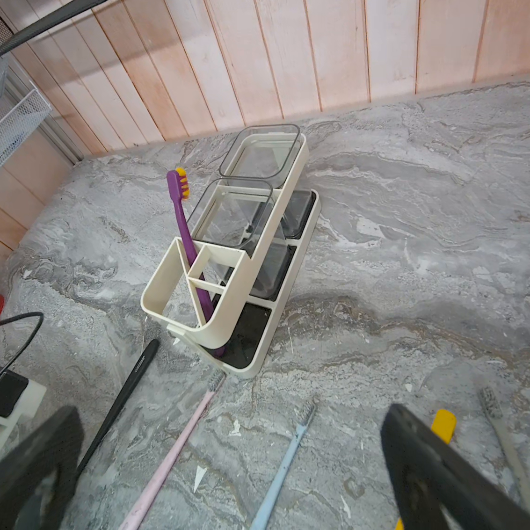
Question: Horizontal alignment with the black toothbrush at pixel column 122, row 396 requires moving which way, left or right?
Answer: left

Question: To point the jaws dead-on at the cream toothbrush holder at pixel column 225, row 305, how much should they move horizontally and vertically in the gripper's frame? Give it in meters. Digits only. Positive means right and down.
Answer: [-0.009, 0.064]

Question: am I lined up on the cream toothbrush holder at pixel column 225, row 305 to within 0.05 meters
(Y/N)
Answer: N

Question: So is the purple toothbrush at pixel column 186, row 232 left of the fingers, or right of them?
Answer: left

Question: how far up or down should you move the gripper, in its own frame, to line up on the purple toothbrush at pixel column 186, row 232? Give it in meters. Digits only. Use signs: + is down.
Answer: 0.030

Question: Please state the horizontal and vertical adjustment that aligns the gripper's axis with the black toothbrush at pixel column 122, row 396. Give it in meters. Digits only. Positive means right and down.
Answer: [-0.132, 0.223]

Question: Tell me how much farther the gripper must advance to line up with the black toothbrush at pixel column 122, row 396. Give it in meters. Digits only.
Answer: 0.191

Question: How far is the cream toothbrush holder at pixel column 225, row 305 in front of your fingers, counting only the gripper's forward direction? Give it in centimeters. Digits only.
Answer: 14.3

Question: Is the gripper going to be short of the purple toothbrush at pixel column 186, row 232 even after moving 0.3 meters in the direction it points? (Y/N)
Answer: N

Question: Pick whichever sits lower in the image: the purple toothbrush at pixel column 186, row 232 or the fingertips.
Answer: the fingertips

